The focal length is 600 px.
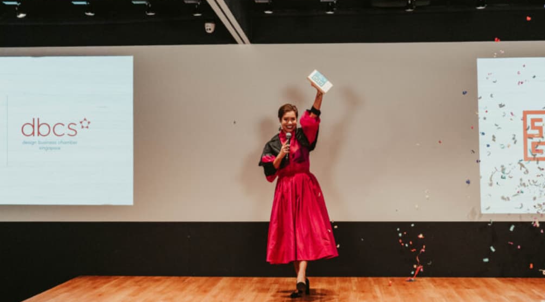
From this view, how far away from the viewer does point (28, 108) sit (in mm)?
5211

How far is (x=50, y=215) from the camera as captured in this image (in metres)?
5.23

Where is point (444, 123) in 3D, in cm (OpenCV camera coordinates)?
(144, -23, 496)

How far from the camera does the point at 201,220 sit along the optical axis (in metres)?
5.15

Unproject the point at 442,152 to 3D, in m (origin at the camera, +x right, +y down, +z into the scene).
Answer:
(1.42, 0.01, 4.95)

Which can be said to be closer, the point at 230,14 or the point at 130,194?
the point at 230,14

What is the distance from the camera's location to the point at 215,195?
5139mm

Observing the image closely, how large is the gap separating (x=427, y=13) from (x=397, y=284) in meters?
2.25

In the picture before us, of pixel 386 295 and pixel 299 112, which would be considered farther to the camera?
pixel 299 112

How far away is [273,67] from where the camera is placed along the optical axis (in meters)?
5.12

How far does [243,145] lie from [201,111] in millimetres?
460

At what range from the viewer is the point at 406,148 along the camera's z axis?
498cm

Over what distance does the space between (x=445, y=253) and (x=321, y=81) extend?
6.18ft

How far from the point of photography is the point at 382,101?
5.01 metres

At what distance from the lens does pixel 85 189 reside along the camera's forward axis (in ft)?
17.0

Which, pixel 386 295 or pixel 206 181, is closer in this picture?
pixel 386 295

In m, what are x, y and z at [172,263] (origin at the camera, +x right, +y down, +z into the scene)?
(-0.84, 0.96, 5.18)

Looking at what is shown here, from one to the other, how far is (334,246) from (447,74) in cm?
184

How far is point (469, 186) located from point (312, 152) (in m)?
1.33

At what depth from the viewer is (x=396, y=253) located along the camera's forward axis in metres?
4.96

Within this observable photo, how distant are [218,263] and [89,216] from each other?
3.82 feet
